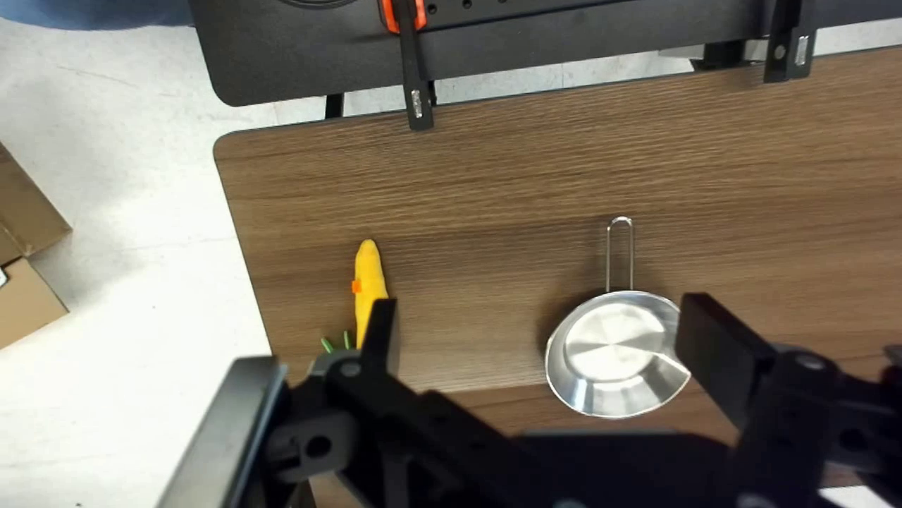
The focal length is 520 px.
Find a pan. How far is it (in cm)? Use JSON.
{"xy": [613, 346], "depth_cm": 48.5}
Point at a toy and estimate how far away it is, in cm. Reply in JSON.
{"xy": [370, 282], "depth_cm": 43.0}
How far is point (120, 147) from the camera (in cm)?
114.9
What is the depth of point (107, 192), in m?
1.194
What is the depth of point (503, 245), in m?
0.453
